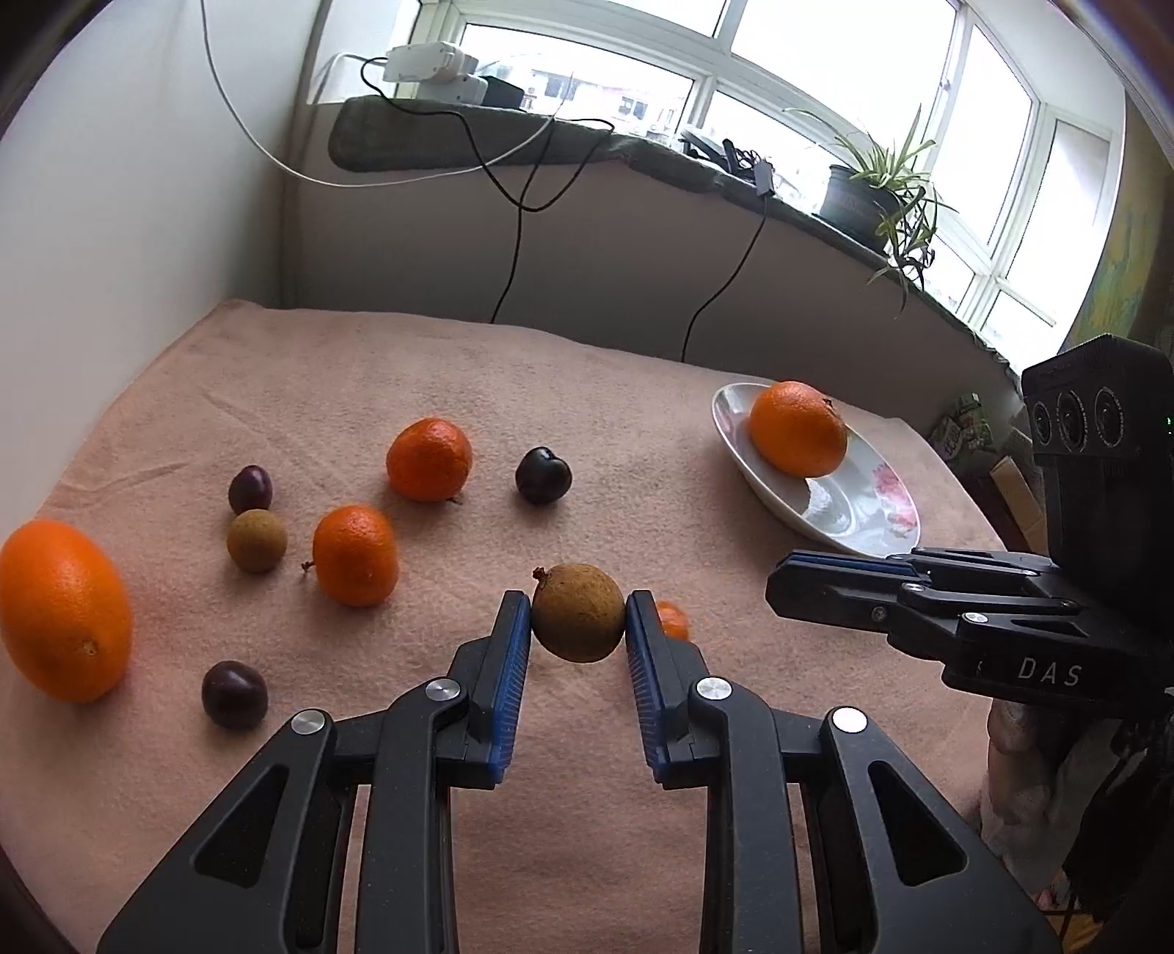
**Question:** If the arm drove the camera straight at either of the dark cherry near (x=250, y=492) or the large orange near (x=797, y=428) at the same speed, which would leave less time to stop before impact?
**Answer:** the dark cherry

**Question:** A slot cut to match the width of the large orange near (x=797, y=428) is used for the small dark fruit near (x=544, y=475). Is the slot too narrow or too wide for it?
**Answer:** too wide

**Question:** Suppose the picture is shown in a mirror. Does the large orange near (x=797, y=428) then appear on the left?
**Answer:** yes

**Question:** If a detector's box for the large orange near (x=797, y=428) landed squarely on the dark cherry near (x=250, y=492), is the box displaced to the left or right of where it belongs?
**Answer:** left

**Question:** Suppose a person claims the dark cherry near (x=250, y=492) is farther from the lens than the large orange near (x=797, y=428). Is that person right or wrong?
**Answer:** wrong

**Question:** If the arm picks up objects in order from the right of the image to the left, which does it grab first, the dark cherry near (x=250, y=492) or the small dark fruit near (x=544, y=475)?
**Answer:** the small dark fruit

